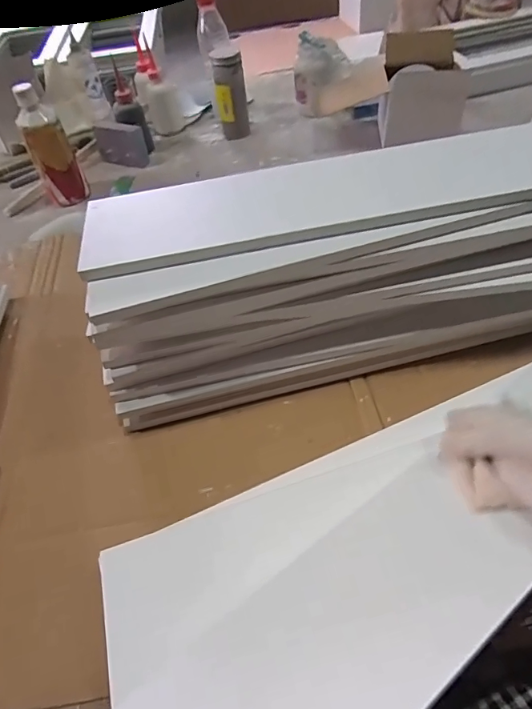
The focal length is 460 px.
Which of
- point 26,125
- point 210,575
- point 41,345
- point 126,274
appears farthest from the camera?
point 26,125

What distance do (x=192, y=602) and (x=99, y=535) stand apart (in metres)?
0.106

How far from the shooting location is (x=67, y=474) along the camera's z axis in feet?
1.512

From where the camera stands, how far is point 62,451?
0.491 meters

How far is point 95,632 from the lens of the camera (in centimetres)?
37.4

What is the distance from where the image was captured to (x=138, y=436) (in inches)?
19.57

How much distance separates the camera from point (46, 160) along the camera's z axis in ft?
2.550

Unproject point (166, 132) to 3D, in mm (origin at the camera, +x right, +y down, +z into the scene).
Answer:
(-219, -489, 1019)

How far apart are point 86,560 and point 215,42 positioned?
0.932 m

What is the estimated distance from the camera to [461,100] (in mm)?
804

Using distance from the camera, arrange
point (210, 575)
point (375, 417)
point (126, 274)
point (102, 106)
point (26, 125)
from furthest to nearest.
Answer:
point (102, 106) > point (26, 125) > point (375, 417) > point (126, 274) > point (210, 575)

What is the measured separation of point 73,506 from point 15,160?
831mm

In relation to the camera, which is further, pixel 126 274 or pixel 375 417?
pixel 375 417

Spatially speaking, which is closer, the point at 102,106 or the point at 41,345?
the point at 41,345

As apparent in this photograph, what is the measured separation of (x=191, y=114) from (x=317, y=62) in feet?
1.049

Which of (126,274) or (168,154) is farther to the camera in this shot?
(168,154)

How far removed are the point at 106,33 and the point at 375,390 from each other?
69.61 inches

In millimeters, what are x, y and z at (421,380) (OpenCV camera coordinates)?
(172, 29, 512)

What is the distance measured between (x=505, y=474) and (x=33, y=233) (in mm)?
793

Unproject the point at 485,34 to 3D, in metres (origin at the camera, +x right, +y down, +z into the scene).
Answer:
(0.571, -0.830, 1.202)

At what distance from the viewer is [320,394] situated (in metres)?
0.508

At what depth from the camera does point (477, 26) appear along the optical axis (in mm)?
1195

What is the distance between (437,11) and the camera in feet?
4.137
